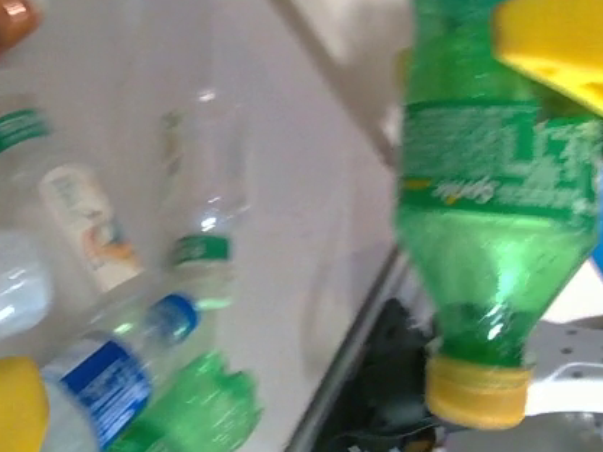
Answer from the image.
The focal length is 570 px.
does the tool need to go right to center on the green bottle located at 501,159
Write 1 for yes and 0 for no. 1
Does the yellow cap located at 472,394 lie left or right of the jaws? right
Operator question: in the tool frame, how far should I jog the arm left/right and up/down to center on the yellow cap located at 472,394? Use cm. right: 4.3 cm and down: 5.7 cm
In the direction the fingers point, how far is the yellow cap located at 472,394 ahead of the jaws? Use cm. approx. 5.1 cm
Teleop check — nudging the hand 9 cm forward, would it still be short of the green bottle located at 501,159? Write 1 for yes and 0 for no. 0
